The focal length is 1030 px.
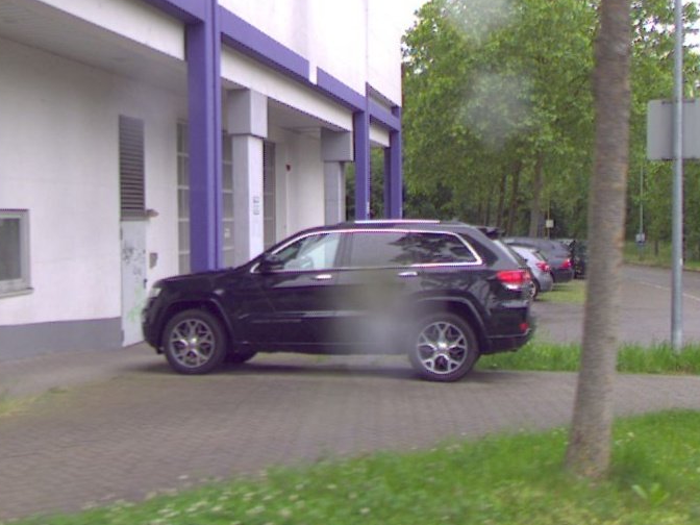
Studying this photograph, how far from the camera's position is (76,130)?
1562cm

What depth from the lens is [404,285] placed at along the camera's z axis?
11608 mm

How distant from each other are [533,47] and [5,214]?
27089mm

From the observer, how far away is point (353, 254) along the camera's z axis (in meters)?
12.0

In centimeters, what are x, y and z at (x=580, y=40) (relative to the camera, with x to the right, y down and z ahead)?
(813, -766, 3797)

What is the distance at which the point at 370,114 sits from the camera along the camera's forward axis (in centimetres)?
2908

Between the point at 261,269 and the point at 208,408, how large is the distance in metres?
3.27

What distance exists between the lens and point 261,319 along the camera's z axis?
39.0 ft

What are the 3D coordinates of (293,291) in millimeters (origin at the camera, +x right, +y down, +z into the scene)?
(-669, 314, 11875)

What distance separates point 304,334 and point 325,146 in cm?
1702

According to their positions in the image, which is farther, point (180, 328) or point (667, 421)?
point (180, 328)

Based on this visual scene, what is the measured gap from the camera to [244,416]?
333 inches

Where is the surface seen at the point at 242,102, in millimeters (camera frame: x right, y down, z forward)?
(-1965, -2793, 18635)

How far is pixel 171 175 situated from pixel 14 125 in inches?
241

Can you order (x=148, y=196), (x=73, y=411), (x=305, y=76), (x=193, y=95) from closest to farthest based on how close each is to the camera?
(x=73, y=411), (x=193, y=95), (x=148, y=196), (x=305, y=76)

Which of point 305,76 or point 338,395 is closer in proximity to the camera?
point 338,395

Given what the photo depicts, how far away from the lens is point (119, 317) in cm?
1725

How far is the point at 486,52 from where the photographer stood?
3717cm

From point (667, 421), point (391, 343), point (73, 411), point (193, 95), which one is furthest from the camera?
point (193, 95)

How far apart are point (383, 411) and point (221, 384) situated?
2423 mm

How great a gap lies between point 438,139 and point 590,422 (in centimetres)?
3386

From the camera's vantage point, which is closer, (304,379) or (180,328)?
(304,379)

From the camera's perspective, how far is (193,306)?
12.1m
